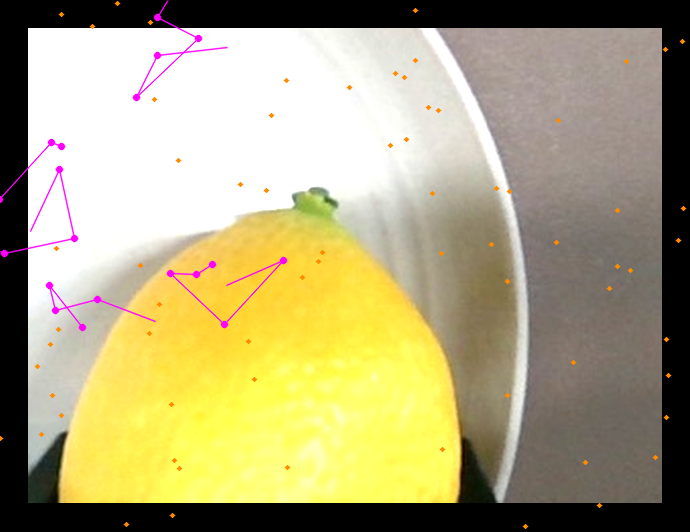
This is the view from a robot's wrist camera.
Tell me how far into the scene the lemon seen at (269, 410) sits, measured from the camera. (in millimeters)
112 millimetres

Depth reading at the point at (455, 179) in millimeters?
167 millimetres

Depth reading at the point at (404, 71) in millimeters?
163 millimetres

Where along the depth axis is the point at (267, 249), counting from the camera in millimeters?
132 millimetres

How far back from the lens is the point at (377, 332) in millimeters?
125 millimetres

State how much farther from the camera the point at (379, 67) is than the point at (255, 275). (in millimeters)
37 millimetres

